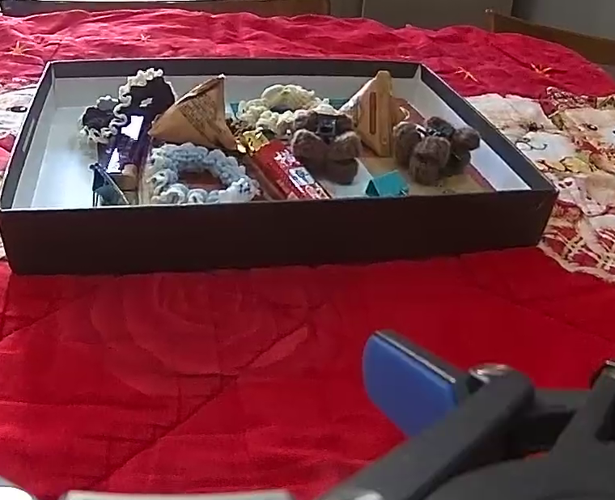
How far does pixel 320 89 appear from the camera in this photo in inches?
19.46

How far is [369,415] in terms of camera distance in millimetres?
252

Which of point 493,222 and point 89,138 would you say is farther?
point 89,138

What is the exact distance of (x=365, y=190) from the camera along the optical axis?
1.284 feet

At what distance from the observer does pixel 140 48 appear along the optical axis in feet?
1.859

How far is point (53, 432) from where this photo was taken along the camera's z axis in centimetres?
21.9

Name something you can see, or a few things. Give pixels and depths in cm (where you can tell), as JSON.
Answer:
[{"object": "light blue scrunchie", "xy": [203, 175]}, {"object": "shallow black box", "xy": [267, 230], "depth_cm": 30.8}, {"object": "red packet", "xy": [290, 171], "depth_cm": 35.8}]

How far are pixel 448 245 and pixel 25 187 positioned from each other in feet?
0.830

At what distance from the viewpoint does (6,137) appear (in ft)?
1.320

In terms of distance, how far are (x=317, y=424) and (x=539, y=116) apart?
41.8 cm

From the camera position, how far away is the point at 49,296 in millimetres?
282

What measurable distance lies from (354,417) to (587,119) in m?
0.445

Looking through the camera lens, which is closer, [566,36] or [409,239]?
[409,239]

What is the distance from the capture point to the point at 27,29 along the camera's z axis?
1.946 ft

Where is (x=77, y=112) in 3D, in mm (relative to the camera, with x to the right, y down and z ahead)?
(-178, -107, 436)

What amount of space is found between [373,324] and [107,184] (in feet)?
0.576

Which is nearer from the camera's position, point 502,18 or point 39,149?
point 39,149

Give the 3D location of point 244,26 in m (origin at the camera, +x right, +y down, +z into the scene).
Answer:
(-0.067, -0.257, 0.658)
